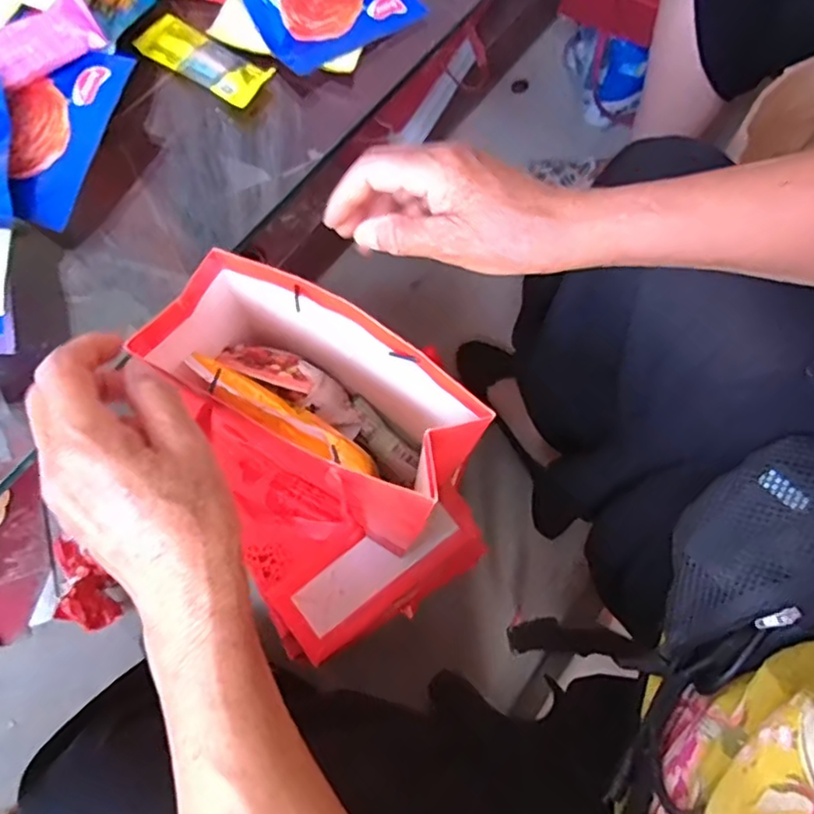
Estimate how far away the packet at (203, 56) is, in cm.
42.1
